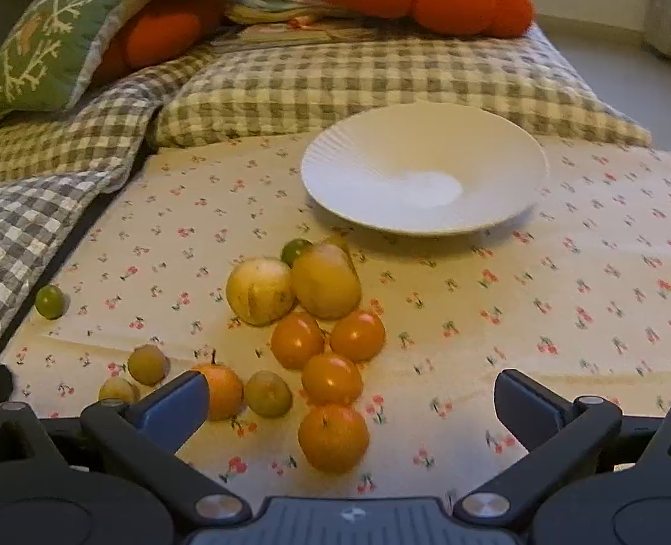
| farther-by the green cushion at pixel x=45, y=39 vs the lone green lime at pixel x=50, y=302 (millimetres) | 139 |
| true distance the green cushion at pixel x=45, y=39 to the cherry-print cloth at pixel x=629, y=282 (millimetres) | 752 |
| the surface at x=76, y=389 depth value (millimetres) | 295 |
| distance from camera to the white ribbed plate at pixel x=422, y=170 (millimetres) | 422 |
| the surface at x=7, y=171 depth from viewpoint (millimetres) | 533 |
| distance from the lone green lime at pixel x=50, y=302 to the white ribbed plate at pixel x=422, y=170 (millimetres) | 368 |
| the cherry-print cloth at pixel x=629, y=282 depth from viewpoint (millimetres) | 303 |
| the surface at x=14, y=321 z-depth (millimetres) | 354 |
